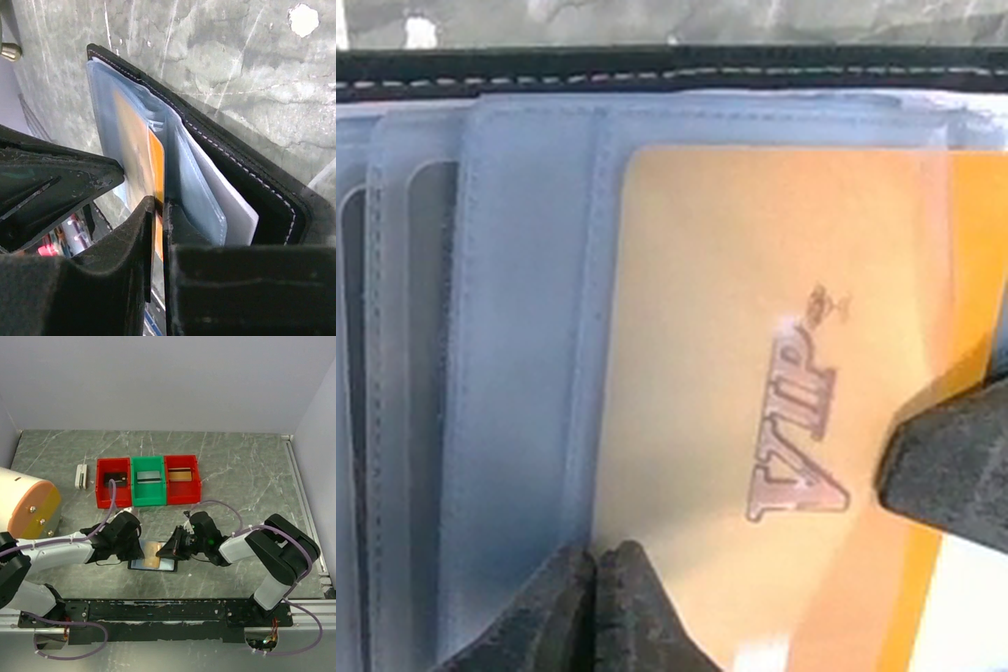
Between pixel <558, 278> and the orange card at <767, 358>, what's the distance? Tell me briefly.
3.1 centimeters

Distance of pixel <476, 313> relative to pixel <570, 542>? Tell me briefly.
Estimated: 3.4 centimeters.

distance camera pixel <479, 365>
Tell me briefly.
13.4 centimeters from the camera.

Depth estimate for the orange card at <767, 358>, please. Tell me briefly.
Somewhere near 15.1 centimeters.

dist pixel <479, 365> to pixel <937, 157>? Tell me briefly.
About 6.3 centimeters apart.

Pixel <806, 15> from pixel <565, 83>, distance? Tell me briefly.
About 3.4 centimeters.

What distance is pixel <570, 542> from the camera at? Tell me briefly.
Approximately 14.9 centimeters.

